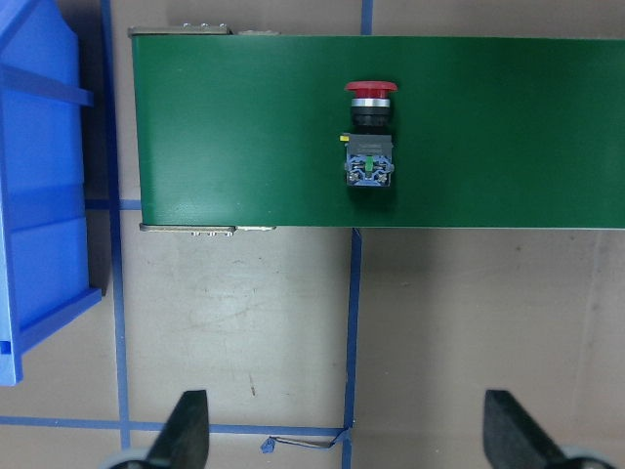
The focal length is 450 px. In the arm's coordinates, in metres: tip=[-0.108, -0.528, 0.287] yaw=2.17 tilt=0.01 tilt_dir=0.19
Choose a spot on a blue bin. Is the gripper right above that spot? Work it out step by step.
Blue bin: at (46, 292)
Spot straight below the gripper: (330, 257)
Gap right in the image ≈ -0.242 m
Gap up in the image ≈ -0.012 m
Image right, in the arm's axes = (cos(yaw), sin(yaw)) = (cos(2.17), sin(2.17)) = (-0.564, 0.826)
Image up, in the arm's axes = (-sin(yaw), cos(yaw)) = (-0.826, -0.564)
Move = gap right × image right + gap up × image up = -0.242 × (-0.564, 0.826) + (-0.012) × (-0.826, -0.564) = (0.146, -0.193) m
Goal = tip + move = (-0.108, -0.528) + (0.146, -0.193) = (0.038, -0.721) m
Length of the move = √(0.146² + (-0.193)²) = 0.242 m
Lined up (within 0.02 m)? 0.242 ≥ 0.02, so no
